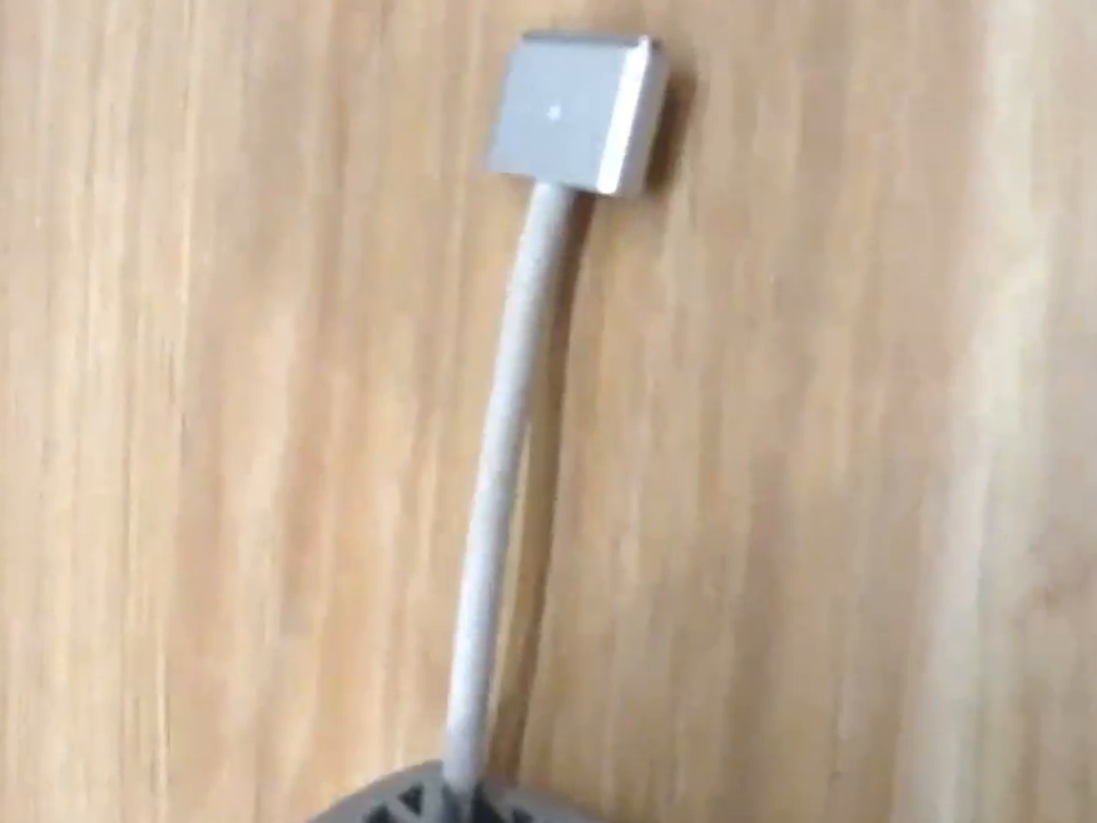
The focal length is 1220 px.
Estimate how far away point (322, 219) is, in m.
0.132
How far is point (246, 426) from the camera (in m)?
0.141
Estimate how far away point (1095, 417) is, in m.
0.084
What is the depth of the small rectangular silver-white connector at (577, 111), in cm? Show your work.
Physical span ≈ 1.3 cm
Edge pixels: (562, 184), (595, 34)
Span in the image = √((595 − 562)² + (184 − 34)²) = 154 px
Depth = focal length × physical span ÷ span in the image = 1220 × 1.3 ÷ 154 = 10.3 cm
